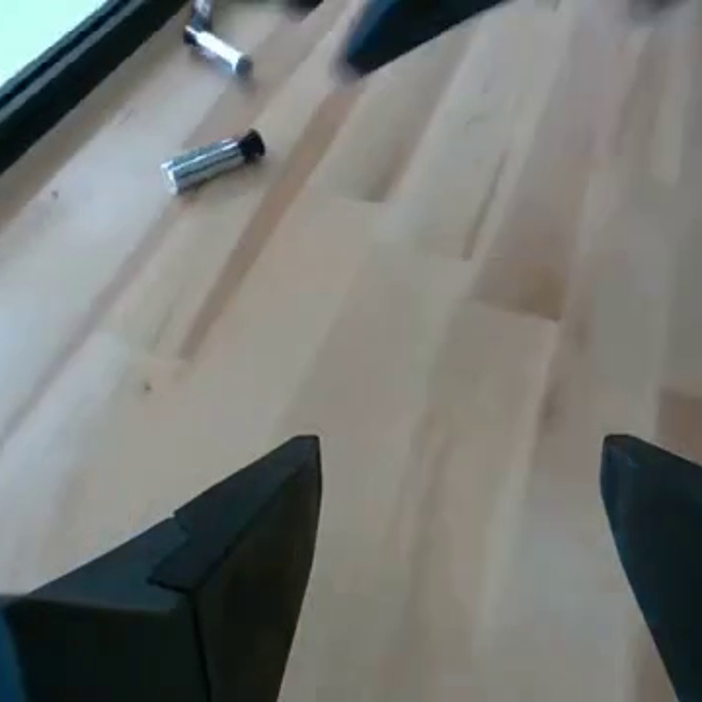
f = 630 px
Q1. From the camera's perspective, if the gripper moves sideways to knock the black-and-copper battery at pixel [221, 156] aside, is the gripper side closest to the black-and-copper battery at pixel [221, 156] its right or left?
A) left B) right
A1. A

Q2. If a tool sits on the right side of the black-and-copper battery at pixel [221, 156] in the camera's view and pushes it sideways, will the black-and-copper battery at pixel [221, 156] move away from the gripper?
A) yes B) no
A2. A

